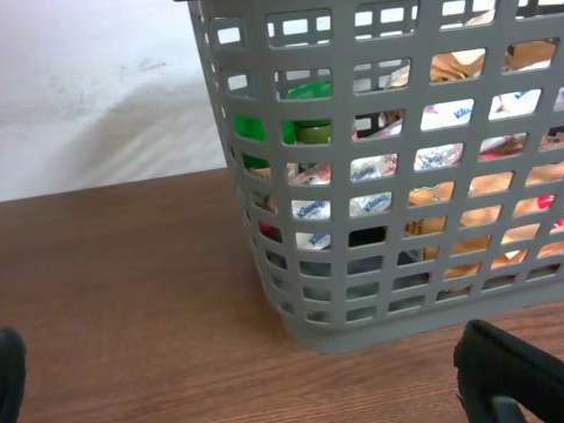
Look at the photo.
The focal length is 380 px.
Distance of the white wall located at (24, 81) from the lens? About 50.5 centimetres.
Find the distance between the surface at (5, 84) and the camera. Estimated at 50.2 centimetres.
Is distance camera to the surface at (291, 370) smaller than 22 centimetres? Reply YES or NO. NO.
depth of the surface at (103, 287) Maybe 38.2 centimetres.
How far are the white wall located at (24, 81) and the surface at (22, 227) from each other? It's about 20.1 centimetres.
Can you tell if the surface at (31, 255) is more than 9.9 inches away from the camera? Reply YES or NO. YES.
